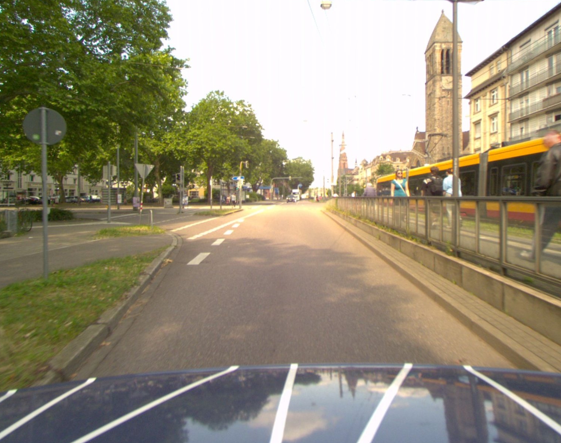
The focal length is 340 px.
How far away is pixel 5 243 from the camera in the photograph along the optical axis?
36.2 feet

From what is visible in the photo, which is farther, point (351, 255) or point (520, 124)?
point (520, 124)

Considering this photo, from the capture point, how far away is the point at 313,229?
15395mm

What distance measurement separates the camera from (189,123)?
176ft

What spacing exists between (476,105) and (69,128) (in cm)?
4728

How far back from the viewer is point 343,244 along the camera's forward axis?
10707mm

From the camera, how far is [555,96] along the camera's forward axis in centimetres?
2927

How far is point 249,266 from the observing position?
25.9 ft

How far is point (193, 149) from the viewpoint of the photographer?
49.1 meters

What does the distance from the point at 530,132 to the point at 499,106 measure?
21.4 feet

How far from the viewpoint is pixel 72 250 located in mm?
9891

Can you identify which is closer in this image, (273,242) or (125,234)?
(273,242)

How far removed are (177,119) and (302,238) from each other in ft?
150

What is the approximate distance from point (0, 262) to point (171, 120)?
47095 mm

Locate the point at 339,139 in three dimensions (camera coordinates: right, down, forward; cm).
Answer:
(605, -844, 3381)

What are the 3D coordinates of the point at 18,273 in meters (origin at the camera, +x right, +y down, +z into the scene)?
(-5.23, 1.01, 7.10)

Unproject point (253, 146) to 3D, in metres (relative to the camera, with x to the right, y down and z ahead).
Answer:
(-4.34, -11.95, 53.29)

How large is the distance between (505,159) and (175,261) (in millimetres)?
12947

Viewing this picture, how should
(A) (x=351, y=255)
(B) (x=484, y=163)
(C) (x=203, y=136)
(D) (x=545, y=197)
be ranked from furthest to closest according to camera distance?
(C) (x=203, y=136) > (B) (x=484, y=163) > (A) (x=351, y=255) > (D) (x=545, y=197)

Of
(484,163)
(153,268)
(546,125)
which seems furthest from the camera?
(546,125)

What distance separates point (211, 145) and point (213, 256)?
4083 cm

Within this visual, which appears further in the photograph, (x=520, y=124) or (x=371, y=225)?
(x=520, y=124)

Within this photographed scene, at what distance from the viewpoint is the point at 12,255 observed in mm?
8922
